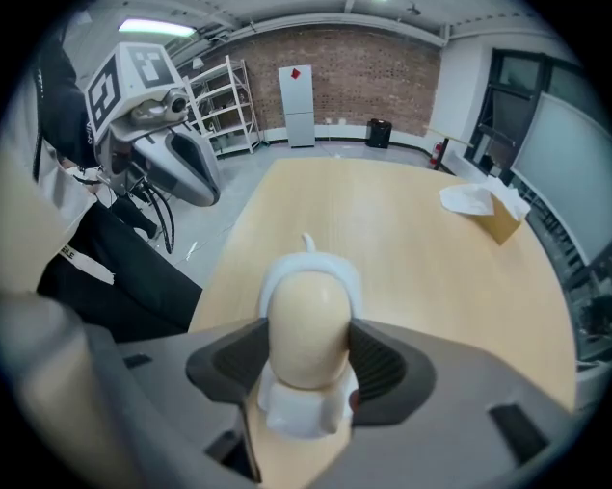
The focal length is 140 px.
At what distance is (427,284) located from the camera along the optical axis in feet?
0.518

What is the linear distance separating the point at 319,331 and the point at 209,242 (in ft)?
4.883

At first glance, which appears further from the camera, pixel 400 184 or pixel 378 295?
pixel 400 184

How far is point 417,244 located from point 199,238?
1.669 m

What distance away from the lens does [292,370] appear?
0.094m

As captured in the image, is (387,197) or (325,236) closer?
(325,236)

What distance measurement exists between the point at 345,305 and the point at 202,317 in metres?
0.182

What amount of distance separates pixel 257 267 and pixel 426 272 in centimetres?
23.8

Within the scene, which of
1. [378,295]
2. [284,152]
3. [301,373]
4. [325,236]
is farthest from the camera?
[284,152]

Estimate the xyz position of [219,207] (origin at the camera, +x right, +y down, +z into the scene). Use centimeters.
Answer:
(-103.8, -44.8, 156.8)

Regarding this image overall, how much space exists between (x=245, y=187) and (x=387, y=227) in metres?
1.960

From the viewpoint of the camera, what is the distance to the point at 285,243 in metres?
0.217

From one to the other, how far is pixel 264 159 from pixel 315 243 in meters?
2.706

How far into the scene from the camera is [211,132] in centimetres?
203.7

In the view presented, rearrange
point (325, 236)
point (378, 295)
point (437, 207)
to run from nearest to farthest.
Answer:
point (378, 295)
point (325, 236)
point (437, 207)

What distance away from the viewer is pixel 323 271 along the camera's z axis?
0.358 ft

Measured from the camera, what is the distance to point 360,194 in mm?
276

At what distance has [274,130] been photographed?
2.675 metres

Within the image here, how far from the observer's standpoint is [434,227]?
21.4 centimetres

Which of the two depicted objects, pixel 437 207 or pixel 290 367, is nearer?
pixel 290 367

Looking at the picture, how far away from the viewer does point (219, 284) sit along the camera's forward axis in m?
0.183

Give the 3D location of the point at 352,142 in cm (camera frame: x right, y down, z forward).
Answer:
(98.2, -217.4, 266.6)

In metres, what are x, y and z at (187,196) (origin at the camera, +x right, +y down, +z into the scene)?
(-0.114, -0.047, 0.114)
